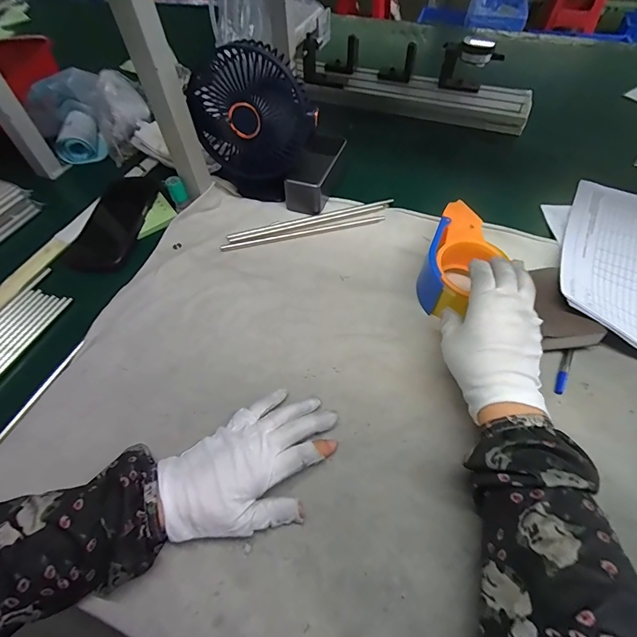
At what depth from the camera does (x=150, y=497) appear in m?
0.283

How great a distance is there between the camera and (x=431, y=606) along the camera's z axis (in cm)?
27.4

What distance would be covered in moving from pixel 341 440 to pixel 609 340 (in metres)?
0.303

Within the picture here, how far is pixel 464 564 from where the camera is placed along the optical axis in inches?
11.27

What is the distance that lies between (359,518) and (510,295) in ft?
0.755

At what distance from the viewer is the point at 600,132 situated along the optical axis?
924 millimetres

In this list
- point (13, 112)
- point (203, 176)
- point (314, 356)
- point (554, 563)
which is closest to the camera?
point (554, 563)

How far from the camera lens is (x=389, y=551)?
0.974 ft

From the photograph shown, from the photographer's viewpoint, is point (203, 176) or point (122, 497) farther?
point (203, 176)

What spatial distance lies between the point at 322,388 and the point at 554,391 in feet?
0.752

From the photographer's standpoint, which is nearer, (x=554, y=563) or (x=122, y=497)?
(x=554, y=563)

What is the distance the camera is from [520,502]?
24.0 cm

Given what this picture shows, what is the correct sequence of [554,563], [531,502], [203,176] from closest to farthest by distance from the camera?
[554,563] → [531,502] → [203,176]

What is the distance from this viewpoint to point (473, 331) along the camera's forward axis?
1.020 ft

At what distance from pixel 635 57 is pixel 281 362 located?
105.8 cm

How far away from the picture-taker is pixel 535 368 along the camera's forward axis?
306 mm

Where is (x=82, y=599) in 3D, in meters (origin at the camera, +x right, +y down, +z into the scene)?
(-0.182, 0.216, 0.287)

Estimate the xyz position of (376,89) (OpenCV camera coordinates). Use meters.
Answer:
(0.109, -0.425, 0.692)

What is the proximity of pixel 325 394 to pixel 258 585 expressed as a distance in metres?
0.166

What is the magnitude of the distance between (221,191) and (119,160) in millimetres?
216

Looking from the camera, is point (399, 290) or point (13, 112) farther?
point (13, 112)

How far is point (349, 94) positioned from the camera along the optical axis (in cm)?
68.3

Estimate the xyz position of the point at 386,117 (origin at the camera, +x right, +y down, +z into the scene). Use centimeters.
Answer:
(12.6, -37.1, 68.7)
